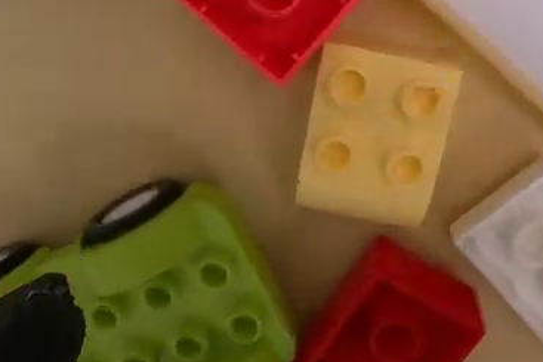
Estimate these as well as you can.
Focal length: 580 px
**Question:** If the arm reached for the image centre instead of the pale yellow two-by-two block located at (378, 133), which way would it be off from the pale yellow two-by-two block located at (378, 133), right or left?
Options: left | right
**Answer:** left

**Question:** If you scatter-plot the objects' pixel coordinates on matplotlib's default y-up axes without inverting them, which of the pale yellow two-by-two block located at (378, 133) or the longer red block located at (378, 350) is plotted lower?
Options: the pale yellow two-by-two block | the longer red block
**Answer:** the pale yellow two-by-two block

**Question:** If the image were mirrored left to right before planning, on which side, right or left, would the pale yellow two-by-two block located at (378, 133) appear?
Options: left | right
**Answer:** left

